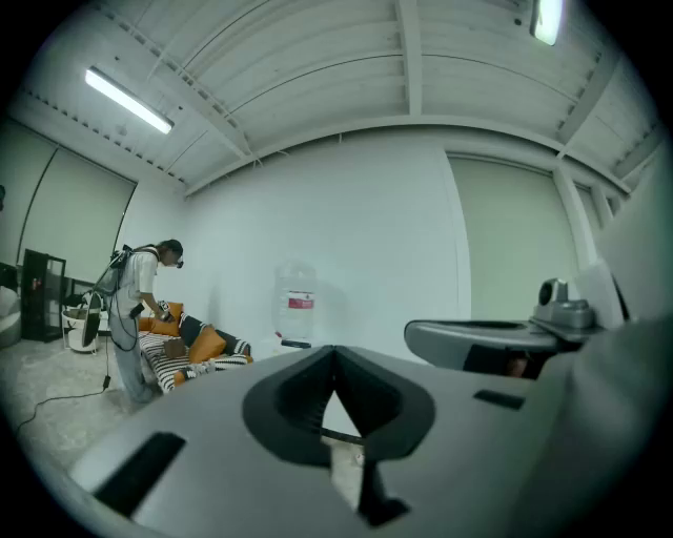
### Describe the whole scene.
A wide, round-edged view shows a pale room with a beamed ceiling and bright tube lights. On the left, a person wearing head gear and a backpack leans over a sofa with striped and orange cushions. A large clear water bottle stands by the far wall, and grey machine parts with a black gripper fill the foreground.

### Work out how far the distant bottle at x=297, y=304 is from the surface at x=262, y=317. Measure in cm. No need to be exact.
About 60 cm

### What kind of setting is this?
It is an indoor room with pale walls, a white beamed ceiling and tube lights.

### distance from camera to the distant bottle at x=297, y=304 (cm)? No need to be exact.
About 89 cm

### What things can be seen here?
A person, a sofa, cushions, a large water bottle, a black cabinet, ceiling lights, window blinds and grey machine parts.

